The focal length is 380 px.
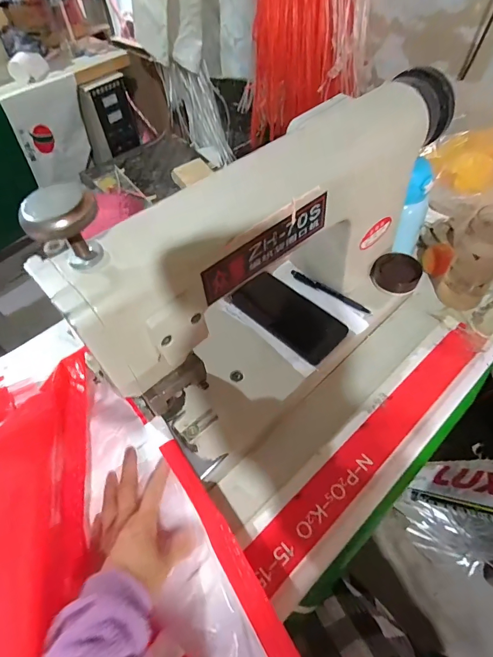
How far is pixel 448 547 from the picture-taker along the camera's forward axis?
0.965 metres

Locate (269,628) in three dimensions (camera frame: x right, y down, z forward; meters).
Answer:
(0.020, 0.256, 0.327)

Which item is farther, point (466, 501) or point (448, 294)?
point (466, 501)

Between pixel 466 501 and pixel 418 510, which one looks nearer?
pixel 466 501

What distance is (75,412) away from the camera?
43.7 cm

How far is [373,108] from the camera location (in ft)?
1.509

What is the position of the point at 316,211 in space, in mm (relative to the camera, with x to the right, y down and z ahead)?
(72, -121, 394)

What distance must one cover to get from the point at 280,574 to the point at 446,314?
0.430 metres

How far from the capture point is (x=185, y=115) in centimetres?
147.5

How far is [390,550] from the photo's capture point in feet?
3.162

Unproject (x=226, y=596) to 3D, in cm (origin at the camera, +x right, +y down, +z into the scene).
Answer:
(-1.9, 24.6, 35.2)

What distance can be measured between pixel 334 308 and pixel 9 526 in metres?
0.442

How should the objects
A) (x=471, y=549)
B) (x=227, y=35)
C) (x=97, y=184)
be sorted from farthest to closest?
(x=97, y=184), (x=227, y=35), (x=471, y=549)

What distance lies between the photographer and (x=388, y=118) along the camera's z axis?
0.466 m

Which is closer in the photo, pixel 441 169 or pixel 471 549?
pixel 441 169

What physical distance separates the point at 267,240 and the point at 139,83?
164.2cm

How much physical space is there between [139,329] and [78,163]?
1.412 meters

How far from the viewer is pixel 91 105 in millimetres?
1351

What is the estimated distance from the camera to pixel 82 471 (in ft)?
1.392

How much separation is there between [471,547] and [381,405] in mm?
731

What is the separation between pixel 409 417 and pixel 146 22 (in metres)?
1.397

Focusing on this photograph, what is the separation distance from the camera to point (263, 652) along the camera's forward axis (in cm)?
31.8

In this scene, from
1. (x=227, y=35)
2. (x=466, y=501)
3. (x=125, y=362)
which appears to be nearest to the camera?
(x=125, y=362)
